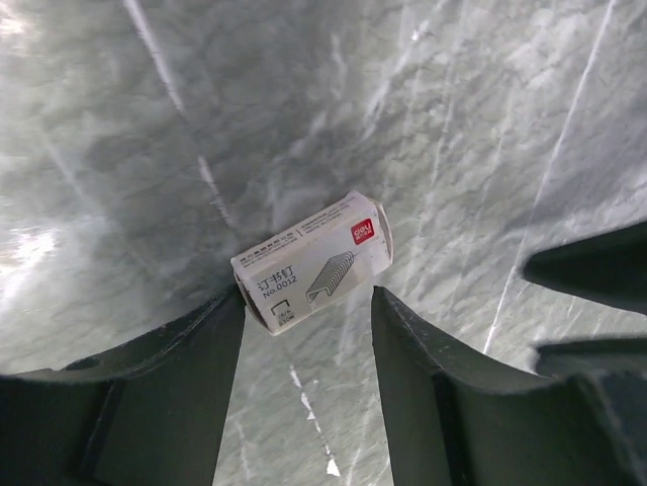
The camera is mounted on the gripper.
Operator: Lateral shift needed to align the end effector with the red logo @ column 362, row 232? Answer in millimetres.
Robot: 20 millimeters right.
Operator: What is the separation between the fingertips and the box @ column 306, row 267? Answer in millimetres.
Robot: 14 millimeters.
